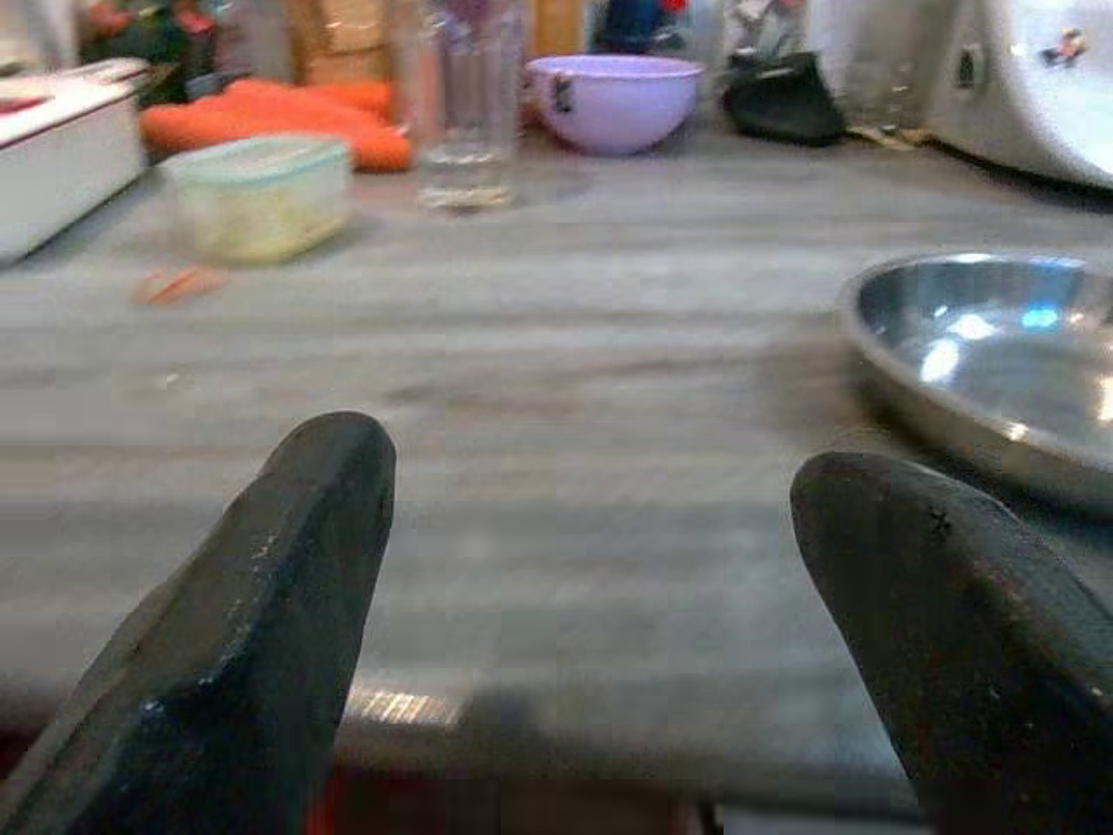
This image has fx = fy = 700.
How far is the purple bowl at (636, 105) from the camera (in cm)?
56.0
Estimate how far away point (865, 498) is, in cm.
8.6
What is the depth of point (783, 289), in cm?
32.7
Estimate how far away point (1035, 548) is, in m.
0.07
